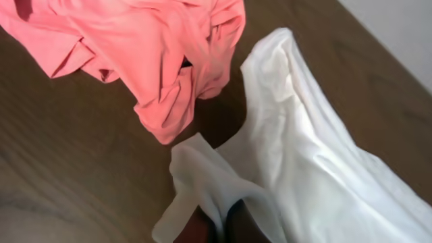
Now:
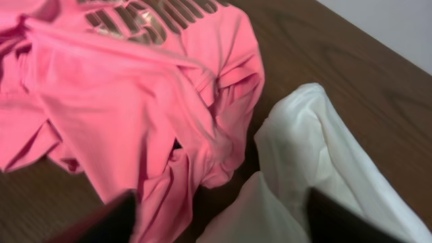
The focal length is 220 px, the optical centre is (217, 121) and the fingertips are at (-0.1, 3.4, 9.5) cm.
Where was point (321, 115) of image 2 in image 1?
[288, 52]
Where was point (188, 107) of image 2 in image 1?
[193, 36]
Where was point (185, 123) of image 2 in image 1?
[191, 48]
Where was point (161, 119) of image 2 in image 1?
[173, 44]
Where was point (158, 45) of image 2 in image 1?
out of view
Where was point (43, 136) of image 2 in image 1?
[78, 52]
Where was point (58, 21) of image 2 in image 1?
out of view
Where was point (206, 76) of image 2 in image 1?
[205, 13]
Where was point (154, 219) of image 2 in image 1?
[168, 116]
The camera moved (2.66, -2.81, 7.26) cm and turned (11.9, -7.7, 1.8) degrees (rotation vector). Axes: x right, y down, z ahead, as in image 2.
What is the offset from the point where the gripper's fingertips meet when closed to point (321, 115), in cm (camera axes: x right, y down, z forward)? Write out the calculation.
Match in image 1: (288, 52)
Lens distortion: small
Without the rotation = (288, 52) rotated by (-11.9, 7.7, -1.8) degrees = (317, 95)
Disparity in y = 95 - 115 = -20 px
Pixels from centre = 95 - 121 = -26 px
Depth = (focal length * move down - pixels from centre * move ahead) / disparity = (220 * (-2.81) - (-26) * 7.26) / (-20) = (-618.2 - (-188.76)) / (-20) = -429.44 / (-20) = 21.5 cm
Right of the camera = (x - centre x) * depth / focal length = (321 - 217) * 21.5 / 220 = 10.2 cm
Down from the camera = (y - centre y) * depth / focal length = (115 - 121) * 21.5 / 220 = -0.6 cm
From the fingertips = (right, down, depth) - fingertips = (10.2, -0.6, 21.5) - (-0.1, 3.4, 9.5) = (10.3, -4.0, 12.0) cm
If I closed now, would that point be between the fingertips? no
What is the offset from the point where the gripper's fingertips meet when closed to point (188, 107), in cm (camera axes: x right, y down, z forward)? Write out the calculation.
Match in image 1: (193, 36)
Lens distortion: small
Without the rotation = (193, 36) rotated by (-11.9, 7.7, -1.8) degrees = (221, 86)
Disparity in x = 221 - 188 = 33 px
Pixels from centre = 221 - 217 = 4 px
Depth = (focal length * move right - pixels from centre * move ahead) / disparity = (220 * 2.66 - 4 * 7.26) / 33 = (585.2 - 29.04) / 33 = 556.16 / 33 = 16.9 cm
Right of the camera = (x - centre x) * depth / focal length = (188 - 217) * 16.9 / 220 = -2.2 cm
Down from the camera = (y - centre y) * depth / focal length = (107 - 121) * 16.9 / 220 = -1.1 cm
From the fingertips = (right, down, depth) - fingertips = (-2.2, -1.1, 16.9) - (-0.1, 3.4, 9.5) = (-2.1, -4.5, 7.4) cm
If I closed now, would that point be between the fingertips? no
